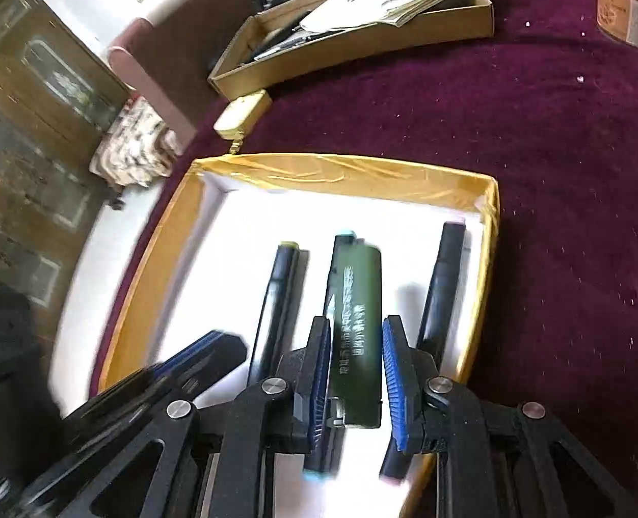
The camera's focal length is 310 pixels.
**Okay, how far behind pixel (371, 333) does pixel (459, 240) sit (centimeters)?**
3.0 centimeters

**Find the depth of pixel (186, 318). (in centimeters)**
23.1 centimeters

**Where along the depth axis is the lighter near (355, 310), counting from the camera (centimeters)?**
13.0 centimeters

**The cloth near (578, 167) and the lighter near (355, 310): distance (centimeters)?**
16.9 centimeters

